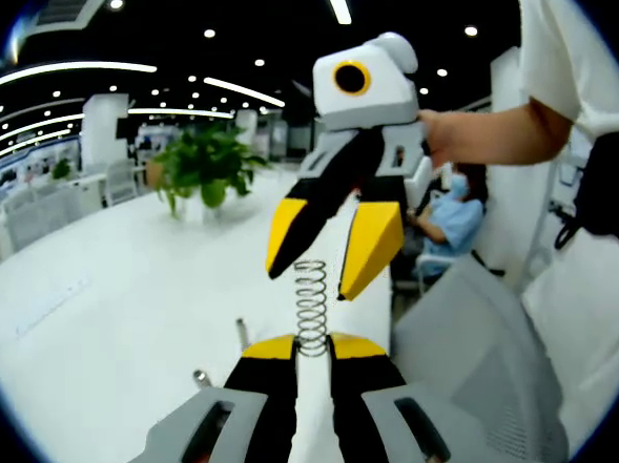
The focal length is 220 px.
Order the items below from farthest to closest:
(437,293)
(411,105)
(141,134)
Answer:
(141,134), (437,293), (411,105)

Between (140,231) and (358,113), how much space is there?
704 mm

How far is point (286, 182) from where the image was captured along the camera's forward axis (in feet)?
4.44

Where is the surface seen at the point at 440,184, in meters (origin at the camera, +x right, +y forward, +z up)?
(1.467, 2.147, 0.527)

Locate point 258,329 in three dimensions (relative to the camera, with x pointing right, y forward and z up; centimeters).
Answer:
(-7.5, 29.7, -14.2)

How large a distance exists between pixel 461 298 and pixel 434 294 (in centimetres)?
5.4

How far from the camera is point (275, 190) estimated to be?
3.685 feet

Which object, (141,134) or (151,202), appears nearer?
(151,202)

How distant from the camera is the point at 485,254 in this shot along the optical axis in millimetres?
1858

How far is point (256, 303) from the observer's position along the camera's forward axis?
348mm

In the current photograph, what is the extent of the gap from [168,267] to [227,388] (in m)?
0.45

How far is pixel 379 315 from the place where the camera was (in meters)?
0.34

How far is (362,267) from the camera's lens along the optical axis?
94 mm

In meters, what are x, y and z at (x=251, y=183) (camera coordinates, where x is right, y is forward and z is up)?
(-0.203, 0.753, 0.170)

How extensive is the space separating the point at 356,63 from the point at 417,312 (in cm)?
30.8

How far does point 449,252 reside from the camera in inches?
35.87

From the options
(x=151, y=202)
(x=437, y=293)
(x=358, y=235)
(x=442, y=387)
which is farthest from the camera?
(x=151, y=202)

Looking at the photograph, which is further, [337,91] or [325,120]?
[325,120]

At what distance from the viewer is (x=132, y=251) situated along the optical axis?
444mm

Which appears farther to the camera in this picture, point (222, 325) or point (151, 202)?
point (151, 202)

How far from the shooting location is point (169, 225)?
24.44 inches

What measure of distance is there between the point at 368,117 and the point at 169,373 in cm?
34.5

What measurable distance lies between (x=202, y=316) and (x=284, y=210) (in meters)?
0.27
